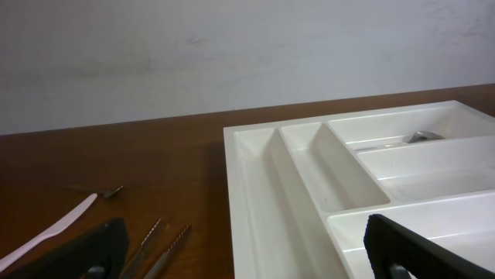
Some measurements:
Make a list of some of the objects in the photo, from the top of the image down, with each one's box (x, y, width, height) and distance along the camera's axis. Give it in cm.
1. white cutlery tray: [224, 101, 271, 178], 29.8 cm
2. metal spoon: [355, 131, 90, 21], 44.4 cm
3. white plastic knife: [0, 194, 97, 78], 34.8 cm

